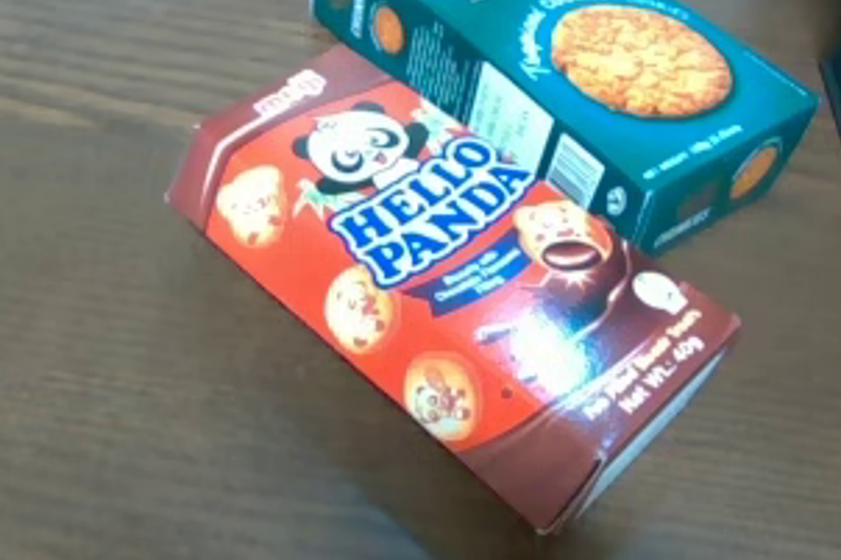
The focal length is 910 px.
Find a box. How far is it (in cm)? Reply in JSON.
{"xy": [474, 291], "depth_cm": 21.6}
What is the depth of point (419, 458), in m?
0.235
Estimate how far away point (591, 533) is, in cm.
22.5
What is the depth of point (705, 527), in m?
0.228
